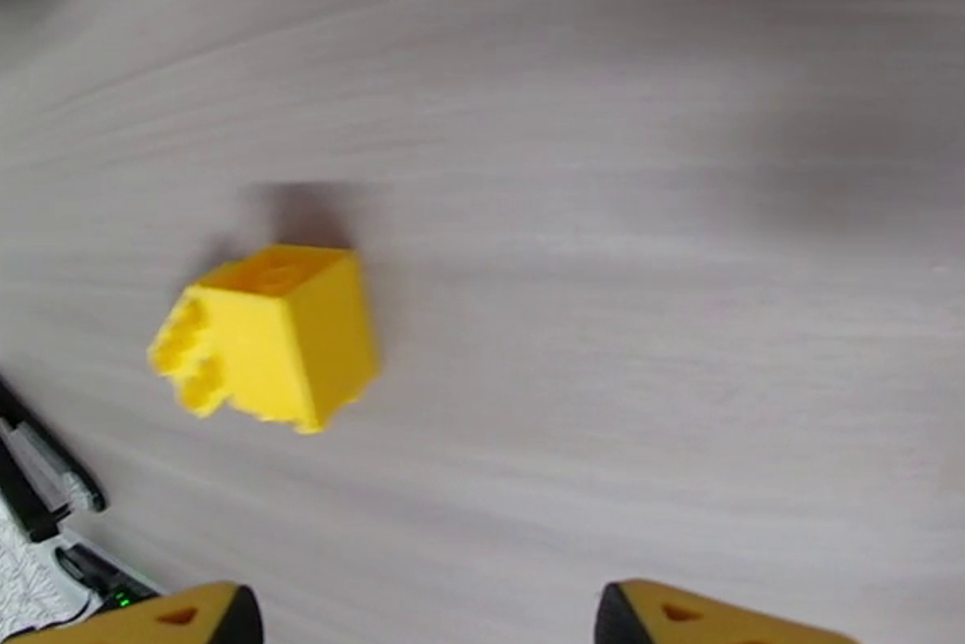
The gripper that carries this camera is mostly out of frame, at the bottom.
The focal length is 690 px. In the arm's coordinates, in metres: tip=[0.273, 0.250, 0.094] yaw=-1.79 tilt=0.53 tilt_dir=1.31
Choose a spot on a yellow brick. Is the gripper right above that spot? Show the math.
Yellow brick: at (273, 339)
Where the gripper would land: (631, 355)
Offset right in the image ≈ -0.080 m
Offset up in the image ≈ -0.003 m
Image right, in the arm's axes = (cos(yaw), sin(yaw)) = (cos(-1.79), sin(-1.79)) = (-0.217, -0.976)
Image up, in the arm's axes = (-sin(yaw), cos(yaw)) = (0.976, -0.217)
Move = offset right × image right + offset up × image up = -0.080 × (-0.217, -0.976) + (-0.003) × (0.976, -0.217) = (0.014, 0.079) m
New position = tip + move = (0.273, 0.250) + (0.014, 0.079) = (0.287, 0.329) m
Distance to move = √(0.014² + 0.079²) = 0.080 m
Lined up (within 0.02 m)? 0.080 ≥ 0.02, so no
